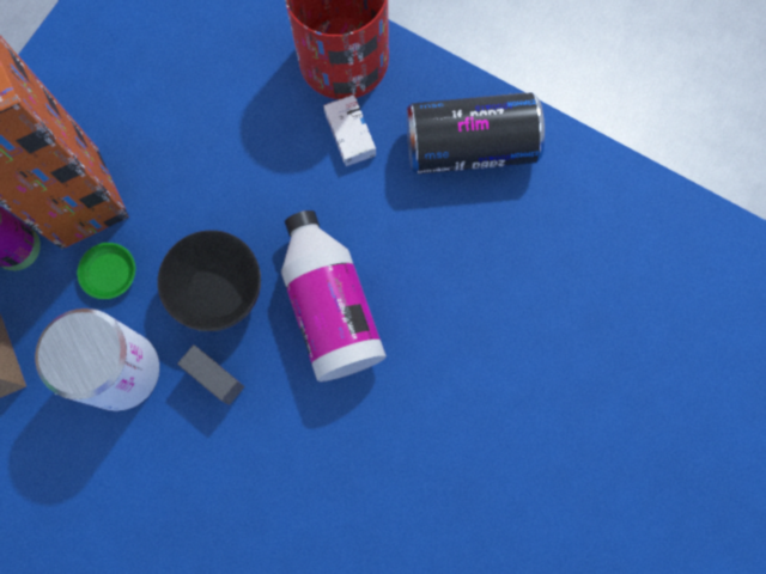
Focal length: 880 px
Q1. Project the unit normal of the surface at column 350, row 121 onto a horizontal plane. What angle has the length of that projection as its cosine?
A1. 90 deg

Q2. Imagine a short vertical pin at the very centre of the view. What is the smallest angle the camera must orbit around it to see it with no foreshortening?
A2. 77 deg

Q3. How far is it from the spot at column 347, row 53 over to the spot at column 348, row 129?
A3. 8 cm

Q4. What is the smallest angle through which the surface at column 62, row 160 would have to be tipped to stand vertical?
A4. 0 deg

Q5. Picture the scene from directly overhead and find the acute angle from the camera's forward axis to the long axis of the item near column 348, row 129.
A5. 18 deg

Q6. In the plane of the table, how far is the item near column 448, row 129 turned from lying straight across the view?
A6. 5 deg

